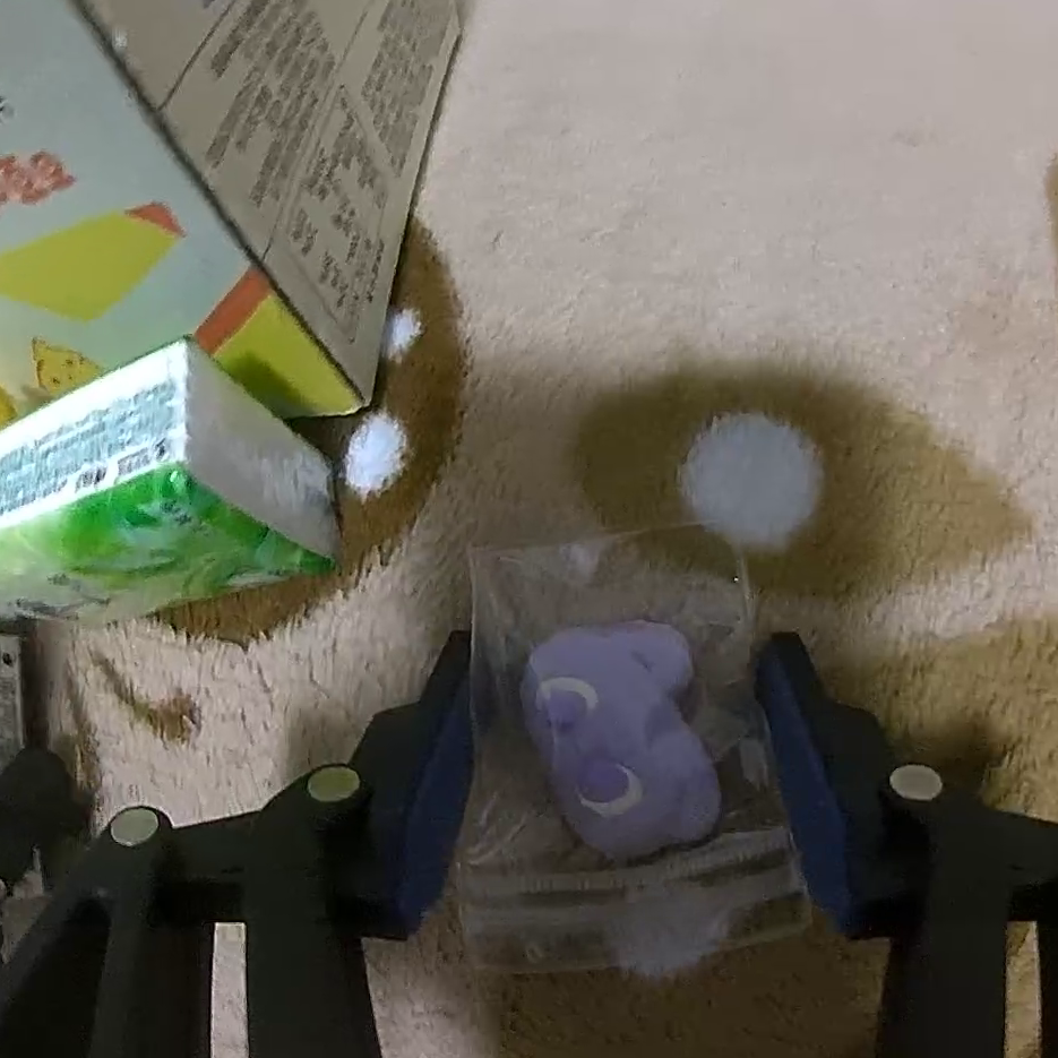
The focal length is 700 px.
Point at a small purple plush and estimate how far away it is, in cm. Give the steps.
Pixel: (628, 741)
Endpoints: (538, 758), (692, 724)
Apparent span = √((692 - 538)² + (758 - 724)²) = 158 px
Actual span ≈ 2.5 cm
Distance from the camera = focal length · actual span / apparent span = 700 · 2.5 / 158 = 11.1 cm
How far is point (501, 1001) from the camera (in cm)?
9.9
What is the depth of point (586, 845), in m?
0.108
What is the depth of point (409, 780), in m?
0.078
